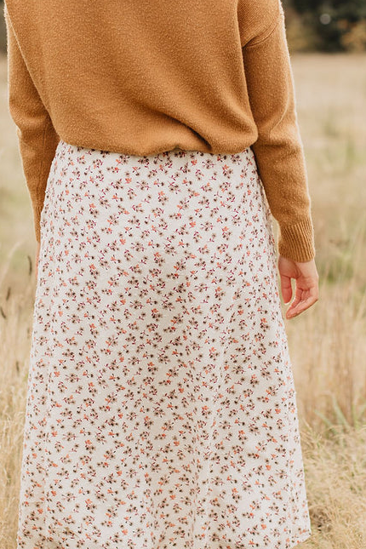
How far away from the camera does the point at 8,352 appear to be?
289 centimetres

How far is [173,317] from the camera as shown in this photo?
5.89ft

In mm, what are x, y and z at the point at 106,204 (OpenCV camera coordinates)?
(-141, -129, 1727)

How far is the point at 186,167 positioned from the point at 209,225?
0.39ft

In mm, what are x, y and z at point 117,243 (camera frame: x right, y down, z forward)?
(-122, -57, 1730)

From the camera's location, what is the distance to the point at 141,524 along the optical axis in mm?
1882

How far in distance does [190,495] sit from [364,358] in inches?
58.3

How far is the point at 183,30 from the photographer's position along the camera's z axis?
165 cm

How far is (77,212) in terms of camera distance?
69.2 inches

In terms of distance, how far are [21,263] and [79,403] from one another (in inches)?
139

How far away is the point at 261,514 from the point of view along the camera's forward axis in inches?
75.2

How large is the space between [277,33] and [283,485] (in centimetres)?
90

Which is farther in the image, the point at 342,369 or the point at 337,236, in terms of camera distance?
the point at 337,236

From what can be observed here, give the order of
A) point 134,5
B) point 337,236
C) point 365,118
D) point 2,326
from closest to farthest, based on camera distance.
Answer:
point 134,5, point 2,326, point 337,236, point 365,118

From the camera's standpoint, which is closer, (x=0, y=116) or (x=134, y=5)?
(x=134, y=5)

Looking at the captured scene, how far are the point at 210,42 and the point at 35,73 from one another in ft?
1.18

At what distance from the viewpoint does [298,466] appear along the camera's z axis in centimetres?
196

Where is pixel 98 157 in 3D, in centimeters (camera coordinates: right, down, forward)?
(-16, -22, 174)

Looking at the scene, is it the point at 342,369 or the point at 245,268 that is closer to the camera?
the point at 245,268

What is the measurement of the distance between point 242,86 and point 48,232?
49cm

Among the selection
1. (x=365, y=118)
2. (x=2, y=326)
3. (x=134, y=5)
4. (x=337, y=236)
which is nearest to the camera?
(x=134, y=5)

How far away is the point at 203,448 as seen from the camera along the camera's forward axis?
1856mm

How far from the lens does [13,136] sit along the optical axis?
28.1 ft
